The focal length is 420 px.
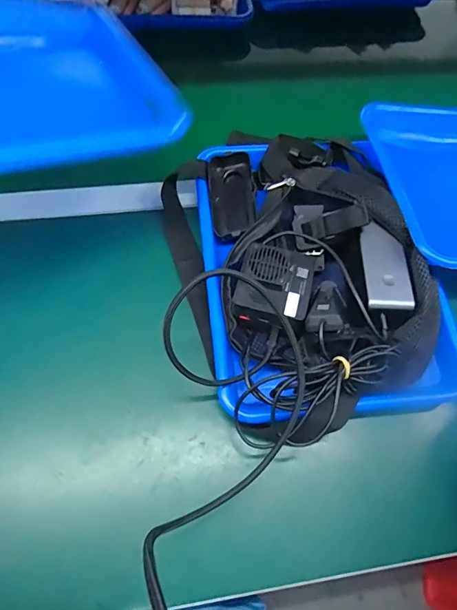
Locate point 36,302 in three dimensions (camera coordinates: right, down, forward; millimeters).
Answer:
(-212, -3, 460)

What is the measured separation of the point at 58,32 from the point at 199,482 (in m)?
0.484

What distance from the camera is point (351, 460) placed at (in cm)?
41.1

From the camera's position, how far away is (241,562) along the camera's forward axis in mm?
358

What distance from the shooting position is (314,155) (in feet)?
1.659

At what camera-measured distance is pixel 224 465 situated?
38.3cm

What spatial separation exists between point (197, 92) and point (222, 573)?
63.3 cm

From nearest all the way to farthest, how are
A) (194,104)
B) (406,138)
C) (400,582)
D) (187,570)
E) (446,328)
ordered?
(187,570) → (446,328) → (406,138) → (194,104) → (400,582)

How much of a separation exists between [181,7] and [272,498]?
69.4cm

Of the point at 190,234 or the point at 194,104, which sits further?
the point at 194,104

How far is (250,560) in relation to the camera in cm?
35.8

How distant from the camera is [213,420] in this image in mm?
403

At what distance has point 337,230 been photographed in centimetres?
42.1

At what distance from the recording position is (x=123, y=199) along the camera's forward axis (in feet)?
1.715

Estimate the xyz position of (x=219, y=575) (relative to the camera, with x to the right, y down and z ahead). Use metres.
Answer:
(-0.008, 0.228, 0.351)

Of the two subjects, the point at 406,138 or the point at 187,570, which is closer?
the point at 187,570

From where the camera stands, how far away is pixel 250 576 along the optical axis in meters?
0.351

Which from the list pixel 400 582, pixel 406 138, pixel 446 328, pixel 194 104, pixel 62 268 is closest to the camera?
pixel 446 328

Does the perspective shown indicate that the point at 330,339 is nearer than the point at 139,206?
Yes

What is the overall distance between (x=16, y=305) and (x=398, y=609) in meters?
1.021

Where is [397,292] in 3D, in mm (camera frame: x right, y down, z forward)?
(165, -12, 407)

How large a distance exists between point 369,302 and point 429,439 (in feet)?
0.503

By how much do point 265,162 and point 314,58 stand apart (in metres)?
0.422
